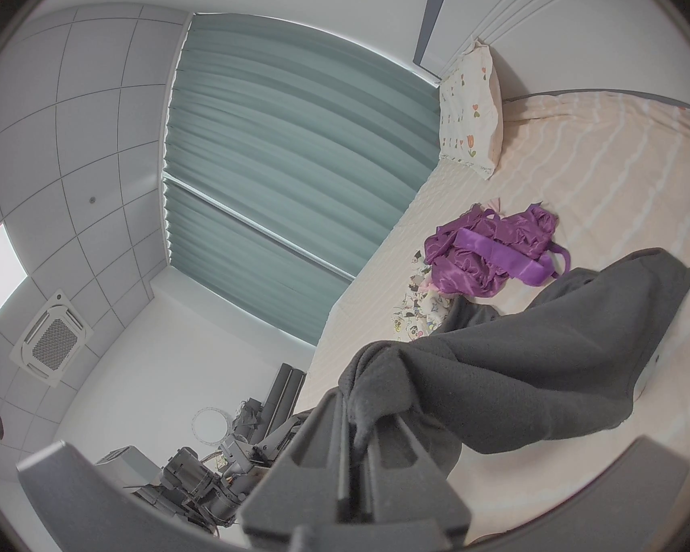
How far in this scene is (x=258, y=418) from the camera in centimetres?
210.1

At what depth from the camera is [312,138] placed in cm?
144.4

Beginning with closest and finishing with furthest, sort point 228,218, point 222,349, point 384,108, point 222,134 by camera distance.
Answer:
point 384,108
point 222,134
point 228,218
point 222,349

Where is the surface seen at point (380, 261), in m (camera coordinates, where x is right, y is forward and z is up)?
(0.222, 1.302, 0.092)

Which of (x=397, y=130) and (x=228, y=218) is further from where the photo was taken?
(x=228, y=218)

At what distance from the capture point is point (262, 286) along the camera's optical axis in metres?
2.597

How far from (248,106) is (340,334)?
1915 mm

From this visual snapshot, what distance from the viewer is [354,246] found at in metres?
1.969

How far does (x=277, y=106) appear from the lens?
1320 millimetres

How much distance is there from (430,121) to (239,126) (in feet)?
5.070

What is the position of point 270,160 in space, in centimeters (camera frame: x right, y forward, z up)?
(-64.3, 160.8, 99.4)

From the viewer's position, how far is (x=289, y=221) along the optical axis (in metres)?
1.946

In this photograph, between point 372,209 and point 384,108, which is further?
point 372,209

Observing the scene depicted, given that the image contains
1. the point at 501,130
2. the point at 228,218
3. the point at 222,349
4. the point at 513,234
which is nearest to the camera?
the point at 513,234

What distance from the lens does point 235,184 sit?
5.901 ft

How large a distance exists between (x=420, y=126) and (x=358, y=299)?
1305mm

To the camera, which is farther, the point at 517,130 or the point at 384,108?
the point at 384,108

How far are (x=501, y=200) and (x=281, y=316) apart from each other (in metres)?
2.881

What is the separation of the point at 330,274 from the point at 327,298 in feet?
1.186

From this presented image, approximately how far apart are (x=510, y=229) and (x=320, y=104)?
158.8 cm

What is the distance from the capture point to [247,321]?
293.0cm

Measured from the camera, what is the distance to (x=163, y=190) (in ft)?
6.466

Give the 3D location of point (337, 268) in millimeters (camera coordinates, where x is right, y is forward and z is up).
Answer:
(-73, 2151, 72)
